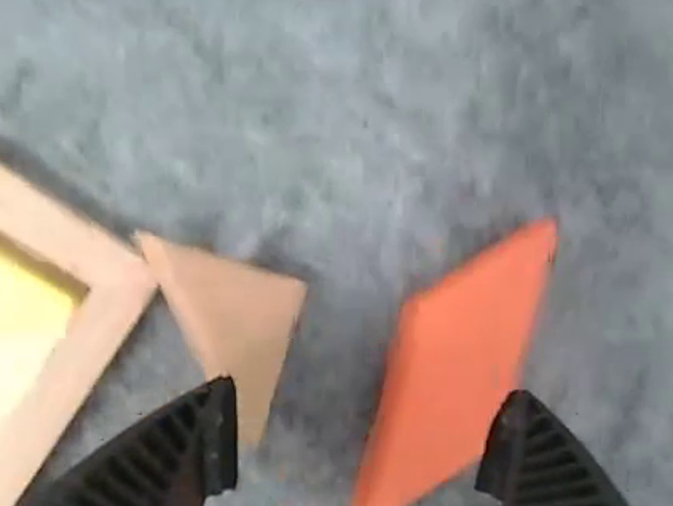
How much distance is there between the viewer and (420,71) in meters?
0.155

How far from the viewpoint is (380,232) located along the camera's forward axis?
0.509ft

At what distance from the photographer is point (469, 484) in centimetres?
16.3

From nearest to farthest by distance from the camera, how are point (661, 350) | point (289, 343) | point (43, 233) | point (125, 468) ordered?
1. point (125, 468)
2. point (43, 233)
3. point (289, 343)
4. point (661, 350)

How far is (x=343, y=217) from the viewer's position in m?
0.153

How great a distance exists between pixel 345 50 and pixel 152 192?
4.9cm

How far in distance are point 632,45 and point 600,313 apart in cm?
5.9

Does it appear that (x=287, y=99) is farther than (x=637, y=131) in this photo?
No

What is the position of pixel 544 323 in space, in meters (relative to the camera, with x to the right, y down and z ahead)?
(0.046, 0.016, 0.166)

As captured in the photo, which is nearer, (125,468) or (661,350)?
(125,468)

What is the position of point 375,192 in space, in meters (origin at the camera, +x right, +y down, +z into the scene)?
(0.008, -0.013, 0.154)

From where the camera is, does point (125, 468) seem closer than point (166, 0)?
Yes

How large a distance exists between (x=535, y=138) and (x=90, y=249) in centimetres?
9.7

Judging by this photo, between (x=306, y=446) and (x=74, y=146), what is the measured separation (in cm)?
7.8

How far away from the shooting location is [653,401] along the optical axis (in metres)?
0.174

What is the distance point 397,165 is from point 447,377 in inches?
1.78

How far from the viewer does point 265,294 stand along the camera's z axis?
143 millimetres

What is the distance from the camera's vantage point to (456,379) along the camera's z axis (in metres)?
0.151

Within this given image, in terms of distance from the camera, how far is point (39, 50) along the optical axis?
13.6 cm

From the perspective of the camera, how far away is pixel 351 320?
155 mm

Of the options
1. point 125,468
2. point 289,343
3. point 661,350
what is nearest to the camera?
point 125,468

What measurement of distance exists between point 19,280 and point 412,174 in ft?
0.269

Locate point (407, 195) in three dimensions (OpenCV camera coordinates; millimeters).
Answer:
(15, -12, 156)
